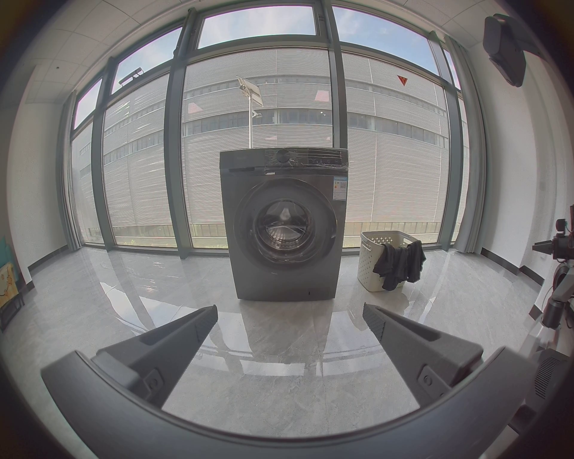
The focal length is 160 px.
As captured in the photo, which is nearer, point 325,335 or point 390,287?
point 325,335

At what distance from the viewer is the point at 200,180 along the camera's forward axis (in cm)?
127.3

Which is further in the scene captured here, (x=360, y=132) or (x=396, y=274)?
(x=360, y=132)

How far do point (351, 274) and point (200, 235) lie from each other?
4.675ft

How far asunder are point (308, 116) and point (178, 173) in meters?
1.25

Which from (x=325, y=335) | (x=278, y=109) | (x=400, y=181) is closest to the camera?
(x=325, y=335)

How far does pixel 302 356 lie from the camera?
0.54 metres

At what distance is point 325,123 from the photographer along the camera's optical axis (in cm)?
111.9

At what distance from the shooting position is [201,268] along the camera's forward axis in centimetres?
120.8

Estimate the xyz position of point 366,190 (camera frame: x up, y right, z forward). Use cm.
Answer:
(35.1, 71.3, 127.7)

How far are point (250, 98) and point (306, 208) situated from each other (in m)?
1.09

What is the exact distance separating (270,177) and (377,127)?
1.19m

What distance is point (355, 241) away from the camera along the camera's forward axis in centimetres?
142.3

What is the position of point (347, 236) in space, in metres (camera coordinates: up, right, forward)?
(-0.067, 0.577, 1.409)

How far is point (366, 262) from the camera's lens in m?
0.91

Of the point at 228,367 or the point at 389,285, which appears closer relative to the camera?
the point at 228,367

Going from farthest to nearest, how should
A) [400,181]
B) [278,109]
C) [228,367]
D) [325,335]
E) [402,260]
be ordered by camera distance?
[400,181]
[278,109]
[402,260]
[325,335]
[228,367]

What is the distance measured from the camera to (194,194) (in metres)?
1.31

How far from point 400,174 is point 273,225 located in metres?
1.34

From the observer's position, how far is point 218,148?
118.8 cm

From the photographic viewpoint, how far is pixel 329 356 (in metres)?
0.53

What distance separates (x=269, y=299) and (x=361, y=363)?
1.874 ft

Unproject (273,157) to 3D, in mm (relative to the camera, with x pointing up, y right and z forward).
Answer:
(306, -56, 621)
